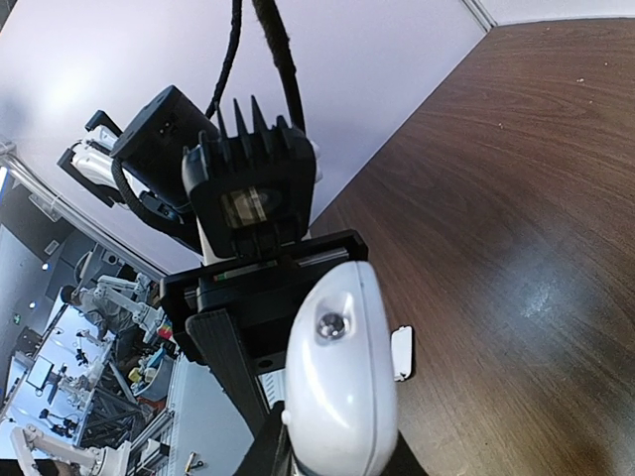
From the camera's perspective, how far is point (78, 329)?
3090 mm

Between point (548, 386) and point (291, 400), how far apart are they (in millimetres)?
238

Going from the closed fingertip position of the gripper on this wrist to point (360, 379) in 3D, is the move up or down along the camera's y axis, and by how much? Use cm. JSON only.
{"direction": "up", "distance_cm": 2.7}

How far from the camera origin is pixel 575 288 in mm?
226

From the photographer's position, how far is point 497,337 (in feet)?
0.86

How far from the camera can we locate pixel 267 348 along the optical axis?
0.538ft

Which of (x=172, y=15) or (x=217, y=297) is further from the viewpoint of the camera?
(x=172, y=15)

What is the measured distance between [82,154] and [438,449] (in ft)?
1.59

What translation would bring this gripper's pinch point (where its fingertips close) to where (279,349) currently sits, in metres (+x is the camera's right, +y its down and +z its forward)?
(-0.024, 0.004, 0.073)

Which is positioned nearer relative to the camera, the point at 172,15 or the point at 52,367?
the point at 172,15

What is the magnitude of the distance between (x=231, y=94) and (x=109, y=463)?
1030 millimetres

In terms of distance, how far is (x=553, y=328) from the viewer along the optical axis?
0.23 m

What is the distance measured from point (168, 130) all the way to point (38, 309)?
5015 mm

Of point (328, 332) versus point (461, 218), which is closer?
point (328, 332)

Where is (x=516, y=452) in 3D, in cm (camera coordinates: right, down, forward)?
(14.6, 16.3, 18.7)

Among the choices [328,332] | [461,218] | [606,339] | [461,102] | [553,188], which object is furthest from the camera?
[461,102]

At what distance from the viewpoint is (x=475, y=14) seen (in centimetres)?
64.4

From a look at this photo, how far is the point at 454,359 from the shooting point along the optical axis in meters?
0.29

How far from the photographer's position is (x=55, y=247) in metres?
0.69

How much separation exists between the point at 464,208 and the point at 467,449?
280 millimetres

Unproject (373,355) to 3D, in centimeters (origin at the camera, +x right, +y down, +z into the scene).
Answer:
(1.0, 2.3, 6.2)

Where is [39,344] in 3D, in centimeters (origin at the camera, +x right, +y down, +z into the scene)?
(-303.4, 116.8, 258.6)

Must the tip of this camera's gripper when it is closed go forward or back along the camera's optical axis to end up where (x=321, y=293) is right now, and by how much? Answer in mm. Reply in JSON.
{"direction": "back", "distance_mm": 18}

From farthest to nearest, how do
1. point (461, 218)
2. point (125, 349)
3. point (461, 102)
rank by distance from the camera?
point (125, 349) > point (461, 102) > point (461, 218)

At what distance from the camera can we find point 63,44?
1.661 feet

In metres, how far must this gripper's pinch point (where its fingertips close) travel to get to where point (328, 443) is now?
0.04

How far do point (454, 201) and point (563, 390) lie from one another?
0.28 metres
